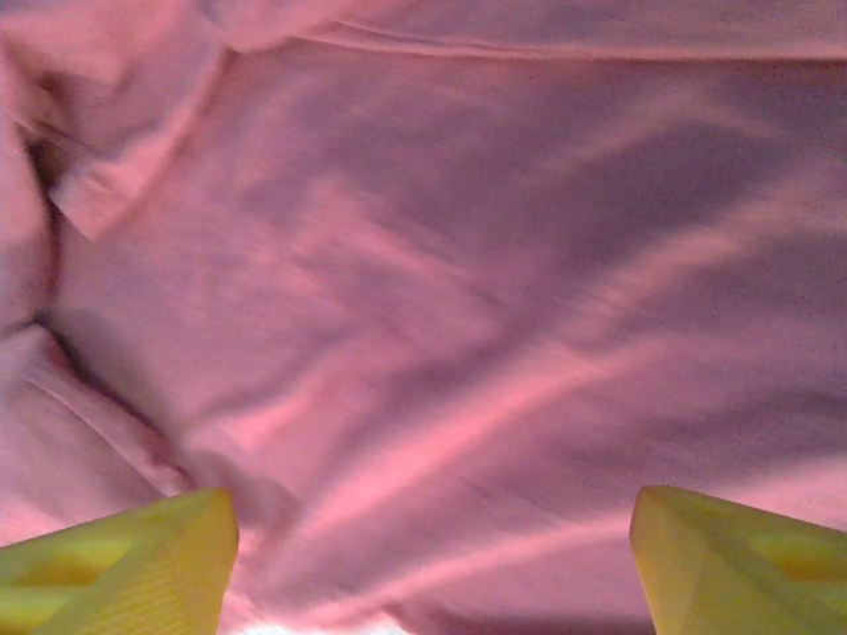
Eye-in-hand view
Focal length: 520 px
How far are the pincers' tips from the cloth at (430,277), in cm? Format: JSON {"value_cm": 9.5}
